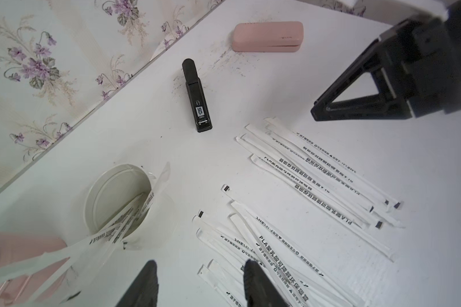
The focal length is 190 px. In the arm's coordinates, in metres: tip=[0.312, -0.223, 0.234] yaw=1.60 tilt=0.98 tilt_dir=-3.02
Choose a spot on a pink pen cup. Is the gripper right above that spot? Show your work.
Pink pen cup: pixel (22, 250)
Spot straight below the gripper: (226, 274)
Error right in the image: about -0.274 m
Error up in the image: about 0.029 m
Image right, in the arm's axes = (cos(yaw), sin(yaw)) = (cos(1.60), sin(1.60)) = (-0.029, 1.000)
Image up, in the arm's axes = (-sin(yaw), cos(yaw)) = (-1.000, -0.029)
Move = error right * image right + error up * image up = -0.274 * (-0.029, 1.000) + 0.029 * (-1.000, -0.029) = (-0.021, -0.275) m
Goal = tip + move = (0.312, -0.223) + (-0.021, -0.275) = (0.291, -0.498) m
Length of the move = sqrt((-0.021)^2 + (-0.275)^2) = 0.276 m
Lined up (within 0.02 m)? 0.276 >= 0.02, so no
